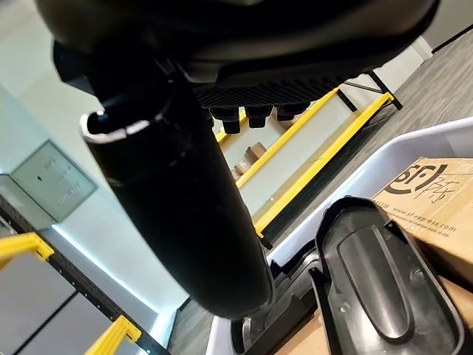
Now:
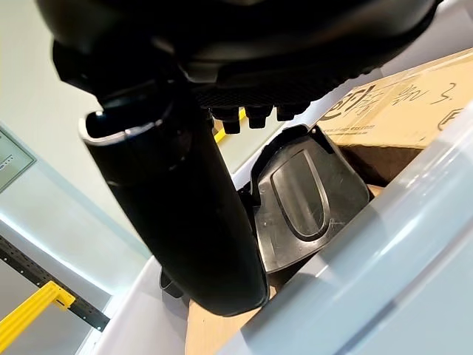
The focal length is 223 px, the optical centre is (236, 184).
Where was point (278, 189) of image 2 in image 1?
[348, 266]
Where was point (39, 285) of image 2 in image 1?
[112, 320]
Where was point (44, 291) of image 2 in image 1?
[117, 327]
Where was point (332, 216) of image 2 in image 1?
[417, 321]
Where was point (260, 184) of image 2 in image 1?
[327, 256]
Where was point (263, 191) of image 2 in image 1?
[331, 265]
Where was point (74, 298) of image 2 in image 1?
[140, 332]
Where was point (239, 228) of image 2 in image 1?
on the gripper
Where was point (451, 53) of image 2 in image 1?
out of view
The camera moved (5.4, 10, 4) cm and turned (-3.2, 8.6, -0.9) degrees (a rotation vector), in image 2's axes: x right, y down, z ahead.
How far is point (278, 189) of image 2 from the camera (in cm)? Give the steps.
Same point in image 1: (348, 266)
Lens distortion: small
Corrected for the turn = (348, 266) rotated by (3.2, -8.6, 0.9) degrees = (306, 249)
Parallax in y = 249 − 189 = 60 px
Pixels from centre = 249 − 184 = 65 px
Depth = (focal length × move down − pixels from centre × move ahead) / parallax = (223 × 10 − 65 × 4) / 60 = (2230 − 260) / 60 = 1970 / 60 = 32.8 cm
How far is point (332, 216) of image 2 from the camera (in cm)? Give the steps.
Same point in image 1: (417, 321)
Lens distortion: small
Corrected for the turn = (417, 321) rotated by (3.2, -8.6, 0.9) degrees = (361, 294)
Parallax in y = 294 − 216 = 78 px
Pixels from centre = 294 − 184 = 110 px
Depth = (focal length × move down − pixels from centre × move ahead) / parallax = (223 × 10 − 110 × 4) / 78 = (2230 − 440) / 78 = 1790 / 78 = 22.9 cm
